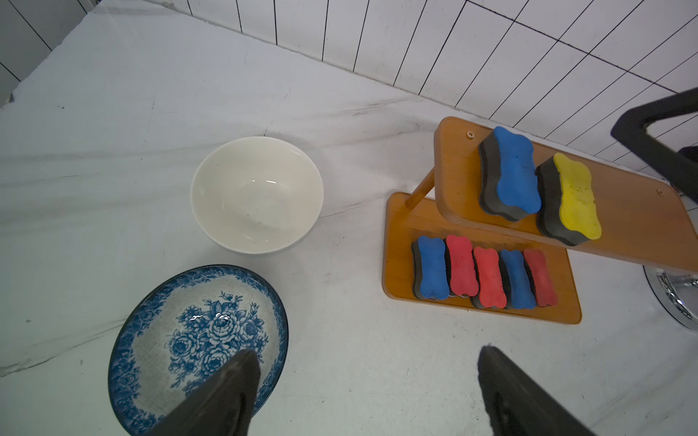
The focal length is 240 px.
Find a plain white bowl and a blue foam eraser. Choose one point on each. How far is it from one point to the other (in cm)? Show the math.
Plain white bowl: pixel (258, 194), depth ≈ 28.8 cm
Blue foam eraser: pixel (427, 247), depth ≈ 29.7 cm
Offset in the image plane ≈ 21.0 cm
Depth offset = 29.7 - 28.8 = 0.9 cm
Distance = √(offset in the image plane² + depth offset²) = √(21.0² + 0.9²) = 21.0 cm
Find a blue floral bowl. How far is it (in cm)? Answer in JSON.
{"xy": [214, 312], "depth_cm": 23.1}
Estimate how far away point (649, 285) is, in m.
0.41
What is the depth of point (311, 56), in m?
0.42
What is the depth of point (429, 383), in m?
0.27
